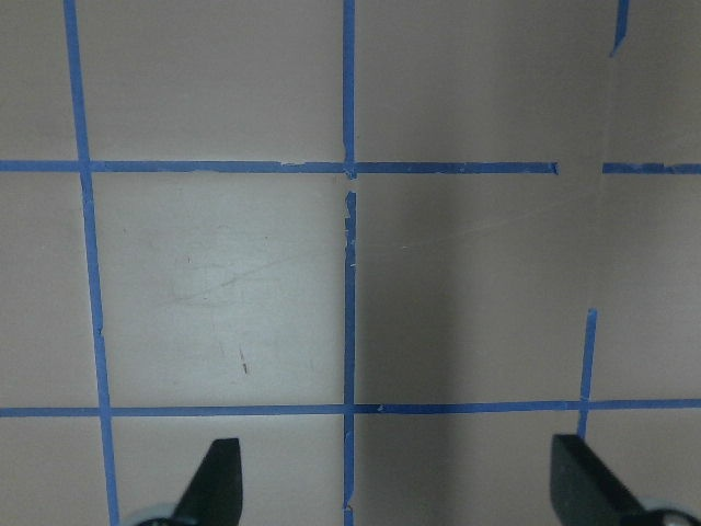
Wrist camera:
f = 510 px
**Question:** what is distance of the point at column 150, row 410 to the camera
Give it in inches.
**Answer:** It's 19.7 inches away.

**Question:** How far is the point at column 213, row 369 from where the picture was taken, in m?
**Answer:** Roughly 0.494 metres.

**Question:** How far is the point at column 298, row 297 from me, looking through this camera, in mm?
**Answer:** Depth: 484 millimetres.

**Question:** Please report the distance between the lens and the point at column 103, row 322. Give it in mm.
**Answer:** 481 millimetres or so.

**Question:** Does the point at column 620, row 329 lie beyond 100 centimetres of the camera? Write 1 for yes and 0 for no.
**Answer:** 0

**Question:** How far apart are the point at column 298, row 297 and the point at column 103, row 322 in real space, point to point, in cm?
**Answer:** That's roughly 18.6 centimetres.

